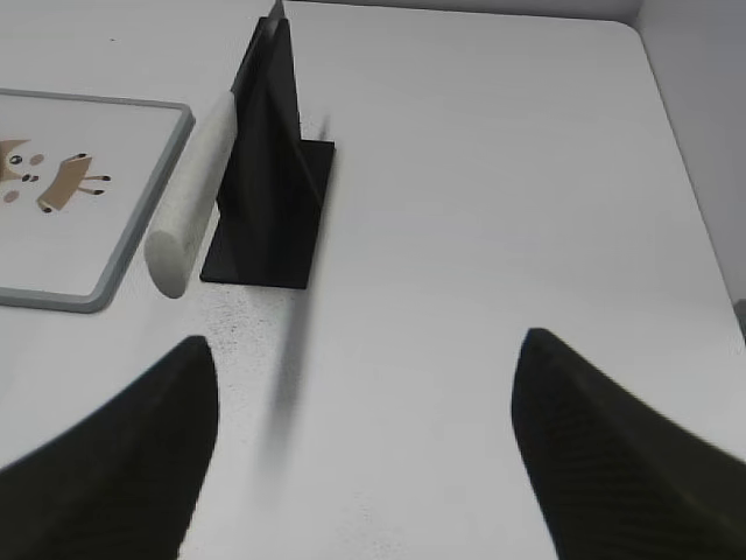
how far ahead along the gripper direction is the board at (86, 162)
[m] Use a full sentence.
=> In the gripper's forward direction, the gap from the tips to the board at (86, 162) measures 0.372 meters.
Exercise: find the lateral displacement from the fingertips to the board at (86, 162). [m] Use a full sentence.
=> Taken left-right from the claw, the board at (86, 162) is located 0.226 meters to the left.
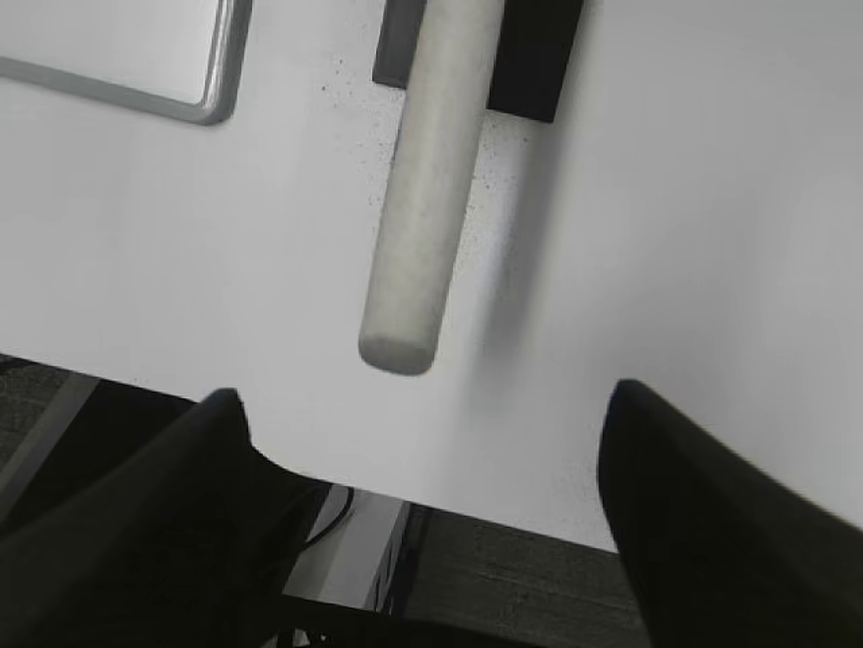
how far ahead along the gripper direction is the handle at (460, 34)
[m] Use a full sentence.
=> In the gripper's forward direction, the gap from the tips to the handle at (460, 34) measures 0.050 meters.
Exercise: find the lateral displacement from the fingertips to the handle at (460, 34). [m] Use a full sentence.
=> Taken left-right from the claw, the handle at (460, 34) is located 0.008 meters to the right.
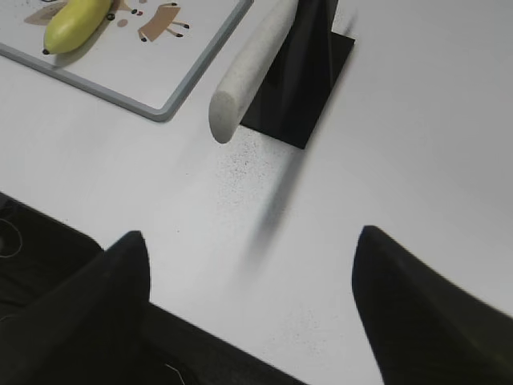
how far ahead along the gripper direction is the handle at (237, 88)
[m] Use a full sentence.
=> In the gripper's forward direction, the gap from the tips to the handle at (237, 88) measures 0.128 meters.
Exercise: find the lateral displacement from the fingertips to the handle at (237, 88). [m] Use a full sentence.
=> Taken left-right from the claw, the handle at (237, 88) is located 0.007 meters to the left.
